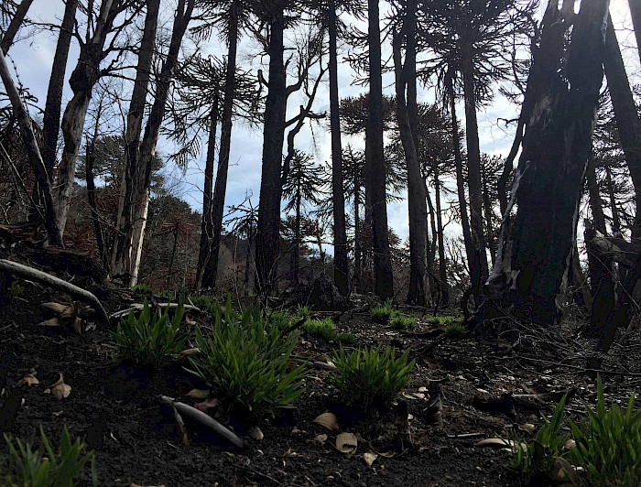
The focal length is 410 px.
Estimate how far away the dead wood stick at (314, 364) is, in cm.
243.7
